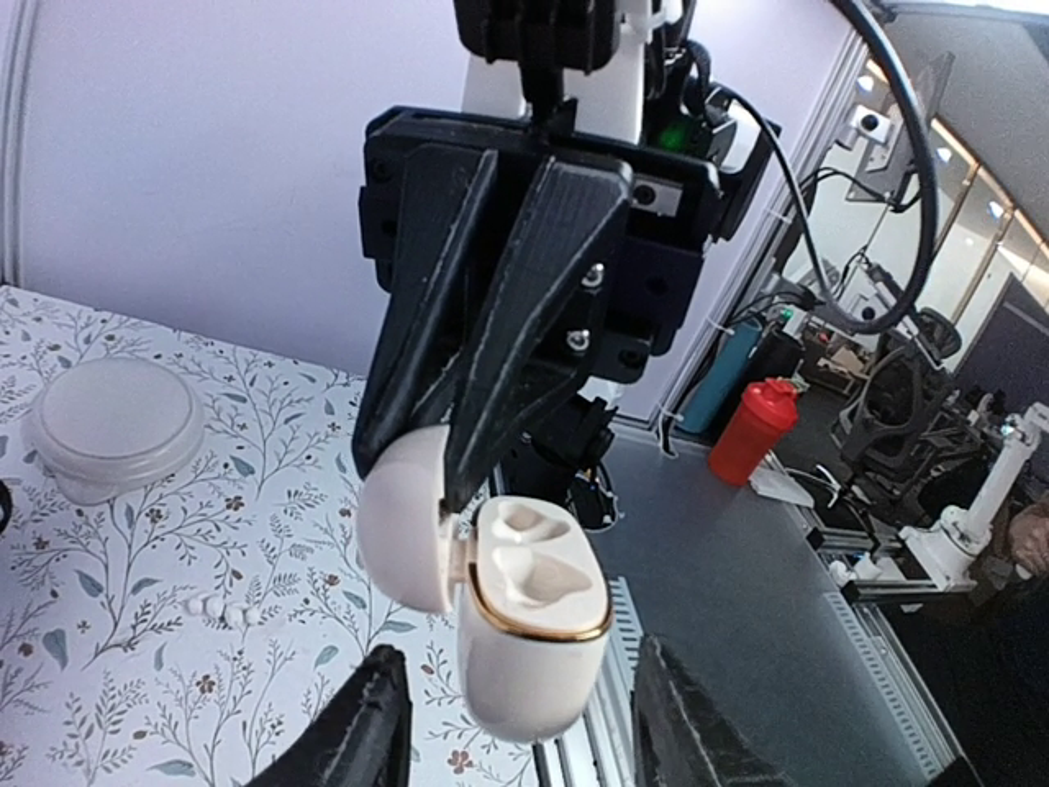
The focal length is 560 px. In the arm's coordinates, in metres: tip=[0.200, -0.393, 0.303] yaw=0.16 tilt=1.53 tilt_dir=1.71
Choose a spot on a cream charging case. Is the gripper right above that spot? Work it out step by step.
Cream charging case: pixel (533, 599)
Spot straight below the gripper: (521, 669)
Offset right in the image ≈ -0.006 m (measured in the arm's xy plane; from this camera angle, the point appears right of the landing spot)
Offset up in the image ≈ -0.002 m
Image right, in the arm's axes = (cos(yaw), sin(yaw)) = (cos(0.16), sin(0.16)) = (0.987, 0.159)
Image up, in the arm's axes = (-sin(yaw), cos(yaw)) = (-0.159, 0.987)
Move = offset right · image right + offset up · image up = -0.006 · (0.987, 0.159) + (-0.002) · (-0.159, 0.987) = (-0.006, -0.003) m
Target = tip + move = (0.200, -0.393) + (-0.006, -0.003) = (0.194, -0.396) m
Distance to move = √((-0.006)² + (-0.003)²) = 0.007 m
Lined up (within 0.02 m)? 0.007 < 0.02, so yes
